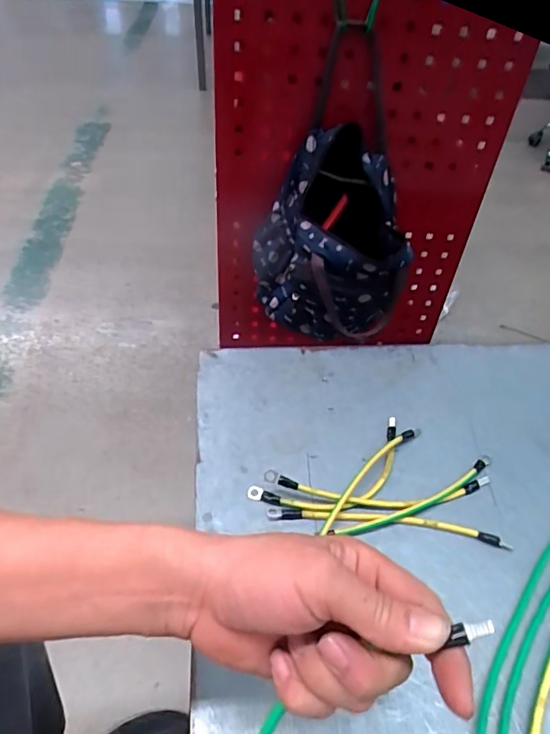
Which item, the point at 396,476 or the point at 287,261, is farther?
the point at 287,261

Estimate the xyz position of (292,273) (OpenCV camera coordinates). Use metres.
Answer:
(0.025, -0.135, 0.725)

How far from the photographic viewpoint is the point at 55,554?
0.862ft

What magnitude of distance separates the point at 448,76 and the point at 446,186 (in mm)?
155

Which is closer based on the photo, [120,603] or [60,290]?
[120,603]

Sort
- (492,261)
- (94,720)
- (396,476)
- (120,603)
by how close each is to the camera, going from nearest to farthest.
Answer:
(120,603) < (396,476) < (94,720) < (492,261)

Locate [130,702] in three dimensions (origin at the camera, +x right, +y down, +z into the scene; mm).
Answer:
(-208, 480, 718)

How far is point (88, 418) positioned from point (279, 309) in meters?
0.526

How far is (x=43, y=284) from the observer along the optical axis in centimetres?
138.2

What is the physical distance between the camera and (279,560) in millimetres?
246

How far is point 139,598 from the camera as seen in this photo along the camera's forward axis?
261mm

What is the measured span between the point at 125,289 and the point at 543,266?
122.8 cm

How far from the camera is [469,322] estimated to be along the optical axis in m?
1.465

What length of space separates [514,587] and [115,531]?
359 mm

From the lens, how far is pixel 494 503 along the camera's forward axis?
1.657 ft

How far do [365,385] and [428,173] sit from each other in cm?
38.1

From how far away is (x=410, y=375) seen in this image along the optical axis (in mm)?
629

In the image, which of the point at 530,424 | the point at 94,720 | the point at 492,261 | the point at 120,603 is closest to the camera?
the point at 120,603

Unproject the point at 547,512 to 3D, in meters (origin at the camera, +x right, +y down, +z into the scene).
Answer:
(0.269, 0.144, 0.496)

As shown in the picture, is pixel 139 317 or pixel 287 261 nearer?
pixel 287 261

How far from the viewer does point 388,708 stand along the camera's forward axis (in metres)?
0.374

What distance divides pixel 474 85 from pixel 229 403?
559 mm

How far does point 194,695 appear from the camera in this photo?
370 millimetres
